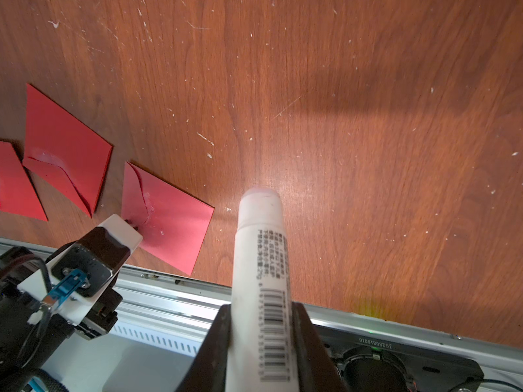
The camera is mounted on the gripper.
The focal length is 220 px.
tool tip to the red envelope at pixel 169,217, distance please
Around 19.2 cm.
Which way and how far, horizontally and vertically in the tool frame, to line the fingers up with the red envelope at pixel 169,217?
11.0 cm left; 4.8 cm down.
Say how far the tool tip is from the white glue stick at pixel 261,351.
Around 2.8 cm.
